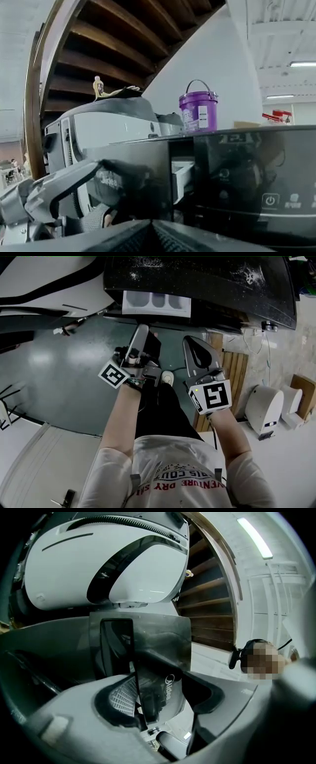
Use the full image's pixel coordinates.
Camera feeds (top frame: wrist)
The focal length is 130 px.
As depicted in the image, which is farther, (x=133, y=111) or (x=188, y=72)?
(x=188, y=72)

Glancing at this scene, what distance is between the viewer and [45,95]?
1045 mm

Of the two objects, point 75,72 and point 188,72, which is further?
point 188,72

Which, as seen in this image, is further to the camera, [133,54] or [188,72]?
[188,72]

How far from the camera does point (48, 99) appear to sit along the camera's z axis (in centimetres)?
118.2

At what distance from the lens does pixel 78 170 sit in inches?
5.38

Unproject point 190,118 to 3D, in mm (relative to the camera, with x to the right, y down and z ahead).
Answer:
(129, -32, 529)

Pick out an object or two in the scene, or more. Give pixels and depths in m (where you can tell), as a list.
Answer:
- purple bucket (198, 111): 0.510 m
- control panel (290, 190)

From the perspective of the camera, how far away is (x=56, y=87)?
1097 millimetres

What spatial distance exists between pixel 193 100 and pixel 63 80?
1.32 m

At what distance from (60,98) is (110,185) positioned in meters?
1.59

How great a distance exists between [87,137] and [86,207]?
0.33 metres

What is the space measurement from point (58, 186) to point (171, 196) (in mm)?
130

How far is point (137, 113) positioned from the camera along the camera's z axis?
61.0 cm

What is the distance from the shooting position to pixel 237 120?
1418mm

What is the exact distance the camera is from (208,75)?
1.55 meters

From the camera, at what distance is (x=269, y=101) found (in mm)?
4649

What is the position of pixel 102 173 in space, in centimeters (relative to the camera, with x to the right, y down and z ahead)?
(-8.0, 6.6, 16.9)
